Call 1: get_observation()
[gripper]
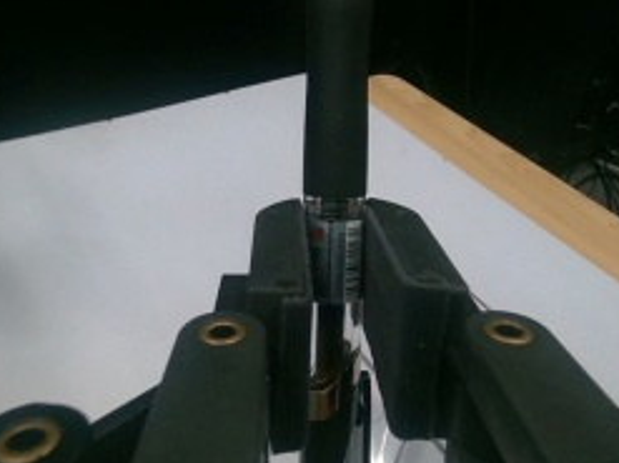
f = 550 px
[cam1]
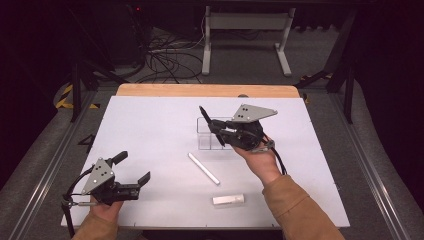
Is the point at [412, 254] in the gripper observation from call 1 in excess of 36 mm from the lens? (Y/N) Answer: Y
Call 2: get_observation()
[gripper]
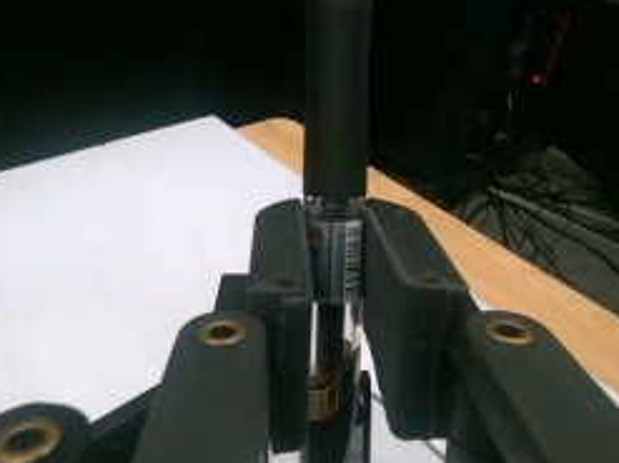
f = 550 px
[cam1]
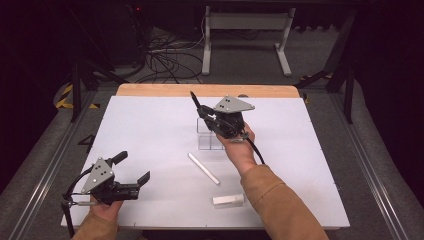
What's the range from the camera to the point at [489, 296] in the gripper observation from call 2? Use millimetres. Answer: 430
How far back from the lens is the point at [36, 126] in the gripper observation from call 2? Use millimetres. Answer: 656
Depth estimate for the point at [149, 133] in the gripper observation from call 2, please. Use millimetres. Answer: 525
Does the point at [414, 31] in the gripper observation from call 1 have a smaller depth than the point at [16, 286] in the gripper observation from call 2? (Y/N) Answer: N
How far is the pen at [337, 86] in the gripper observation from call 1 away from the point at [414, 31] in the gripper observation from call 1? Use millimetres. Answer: 1397
